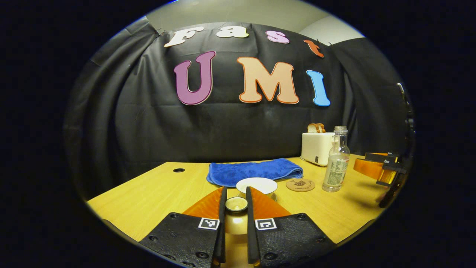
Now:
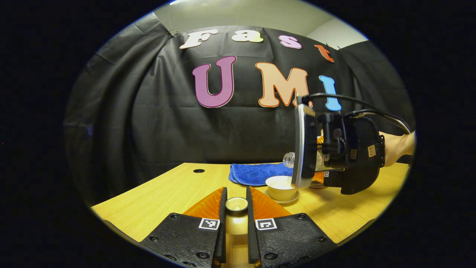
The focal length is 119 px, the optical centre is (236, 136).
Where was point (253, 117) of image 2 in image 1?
[235, 114]
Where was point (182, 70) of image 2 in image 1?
[164, 68]
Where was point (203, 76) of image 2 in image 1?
[183, 73]
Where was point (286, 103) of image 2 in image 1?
[269, 98]
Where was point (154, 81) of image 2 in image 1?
[137, 81]
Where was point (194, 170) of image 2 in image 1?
[174, 170]
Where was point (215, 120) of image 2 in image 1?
[195, 118]
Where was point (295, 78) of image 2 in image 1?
[280, 72]
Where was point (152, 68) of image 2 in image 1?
[135, 68]
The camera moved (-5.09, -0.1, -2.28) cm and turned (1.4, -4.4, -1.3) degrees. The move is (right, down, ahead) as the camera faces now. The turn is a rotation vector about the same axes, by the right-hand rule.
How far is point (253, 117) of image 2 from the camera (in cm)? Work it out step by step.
In image 1: (235, 114)
Lens distortion: small
With the camera's turn undone = (235, 114) rotated by (-1.4, 4.4, 1.3) degrees = (245, 117)
Parallax in x = 245 − 253 = -8 px, too small to triangulate
Estimated depth ≈ 60.1 cm
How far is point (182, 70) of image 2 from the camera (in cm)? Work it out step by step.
In image 1: (164, 68)
Lens distortion: too large to triangulate
Estimated depth ≈ 58.0 cm
